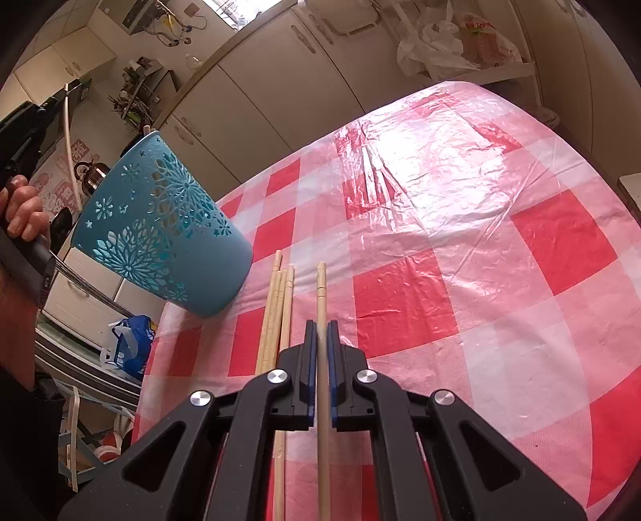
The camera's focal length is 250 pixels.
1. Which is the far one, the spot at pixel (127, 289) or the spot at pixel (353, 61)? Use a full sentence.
Looking at the spot at pixel (127, 289) and the spot at pixel (353, 61), the one further back is the spot at pixel (127, 289).
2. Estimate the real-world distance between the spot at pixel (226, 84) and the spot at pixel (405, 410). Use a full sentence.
The spot at pixel (226, 84) and the spot at pixel (405, 410) sit about 113.2 cm from each other.
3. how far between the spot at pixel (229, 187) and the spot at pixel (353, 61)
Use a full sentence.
The straight-line distance between the spot at pixel (229, 187) and the spot at pixel (353, 61) is 93.6 cm.
